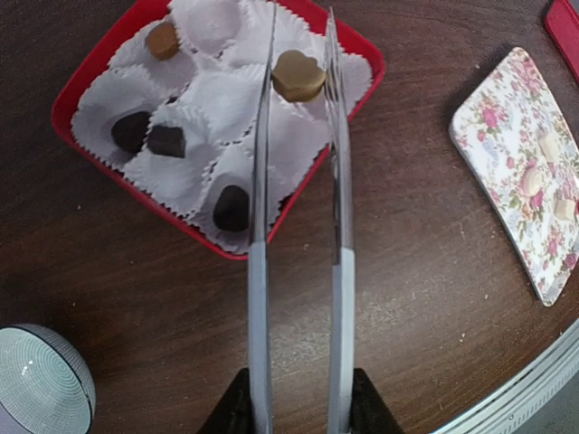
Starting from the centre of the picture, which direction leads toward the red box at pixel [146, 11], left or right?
left
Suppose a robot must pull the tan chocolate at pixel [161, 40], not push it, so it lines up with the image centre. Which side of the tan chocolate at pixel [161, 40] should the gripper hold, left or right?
right
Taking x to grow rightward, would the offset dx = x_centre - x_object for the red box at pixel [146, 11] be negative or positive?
positive
